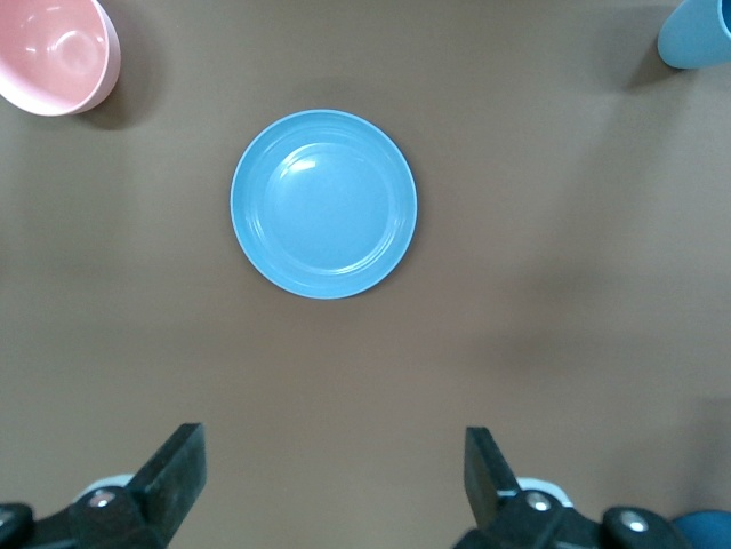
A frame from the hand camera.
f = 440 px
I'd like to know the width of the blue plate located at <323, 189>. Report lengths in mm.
Approximately 199 mm

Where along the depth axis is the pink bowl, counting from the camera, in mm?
Approximately 463 mm

